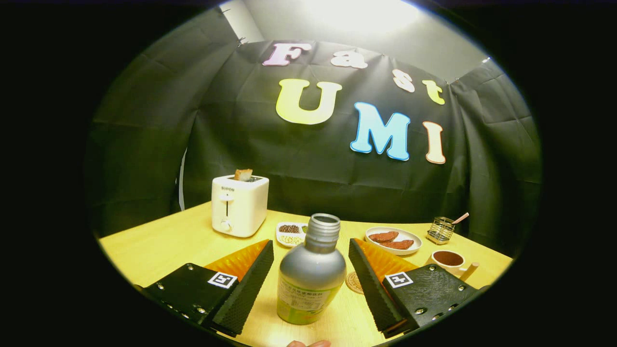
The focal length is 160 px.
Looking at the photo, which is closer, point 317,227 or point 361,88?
point 317,227

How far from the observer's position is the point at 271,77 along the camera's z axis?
667 mm

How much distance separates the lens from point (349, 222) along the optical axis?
58.7cm

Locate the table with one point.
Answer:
(159, 246)

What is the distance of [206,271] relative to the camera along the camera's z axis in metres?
0.067

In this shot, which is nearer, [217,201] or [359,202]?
[217,201]

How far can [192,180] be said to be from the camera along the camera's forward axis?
2.156 feet

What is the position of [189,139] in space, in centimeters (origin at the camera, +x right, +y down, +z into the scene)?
(-67.2, -25.4, 64.0)

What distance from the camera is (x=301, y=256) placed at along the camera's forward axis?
0.117m

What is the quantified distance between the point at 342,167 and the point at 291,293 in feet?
2.053

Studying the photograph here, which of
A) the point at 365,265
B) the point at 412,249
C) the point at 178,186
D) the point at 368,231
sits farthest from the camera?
the point at 178,186

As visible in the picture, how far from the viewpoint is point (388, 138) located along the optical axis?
0.700 metres

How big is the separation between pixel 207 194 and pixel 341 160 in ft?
2.252

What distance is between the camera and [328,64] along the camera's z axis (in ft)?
2.266

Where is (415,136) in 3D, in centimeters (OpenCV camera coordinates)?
(57.5, -27.9, 71.7)

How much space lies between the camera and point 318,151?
0.680 meters

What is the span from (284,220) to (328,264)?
450 mm

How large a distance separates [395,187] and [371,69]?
84.3cm
